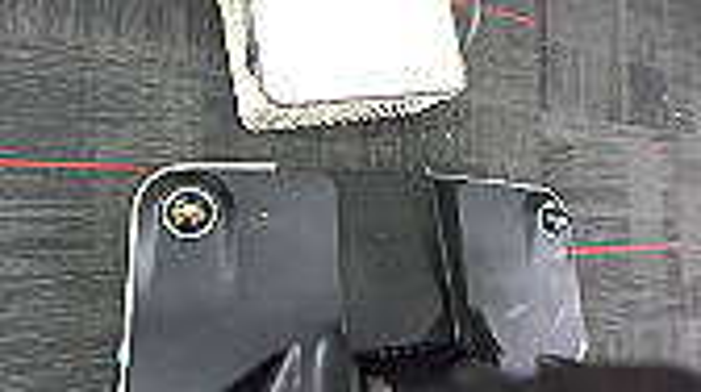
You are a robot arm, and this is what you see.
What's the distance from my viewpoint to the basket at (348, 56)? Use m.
0.604
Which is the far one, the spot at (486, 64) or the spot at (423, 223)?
spot at (486, 64)
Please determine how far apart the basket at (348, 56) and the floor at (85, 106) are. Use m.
0.434
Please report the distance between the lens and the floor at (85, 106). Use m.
0.604
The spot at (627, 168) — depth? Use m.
1.152
